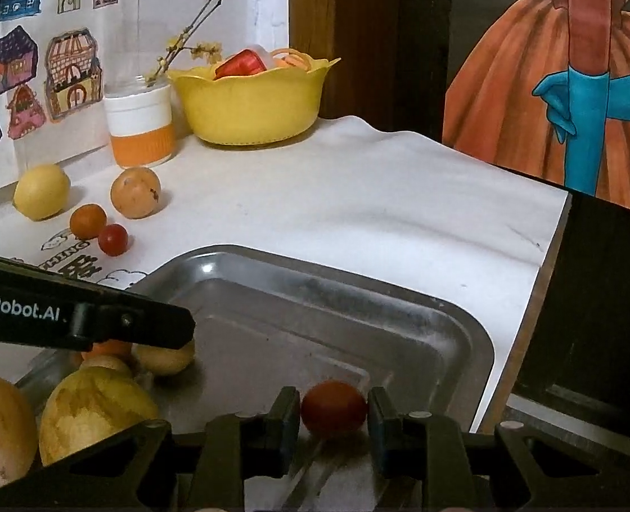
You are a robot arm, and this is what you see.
1. Camera-to-lemon seen at (42, 190) range? Tell me briefly.
Around 34.6 cm.
2. Which of the yellow bowl seen at (253, 102) and the steel tray seen at (475, 336) is the camera farther from? Tell me briefly.
The more distant is the yellow bowl.
3. How far does the camera sit from the small red fruit seen at (333, 409)? Tell me briefly.
The depth is 13.3 cm.
4. Depth of the spot at (130, 28) from the viewer? Tell me briefly.
Maybe 44.1 cm.
5. Please determine how far apart the small red fruit seen at (333, 409) and the spot at (130, 28) are. Tell me briefly.
Close to 51.9 cm.
6. Depth comparison between the spot at (547, 310) and the white-and-orange cup seen at (142, 126): which is farther? Tell me briefly.
The more distant is the spot at (547, 310).
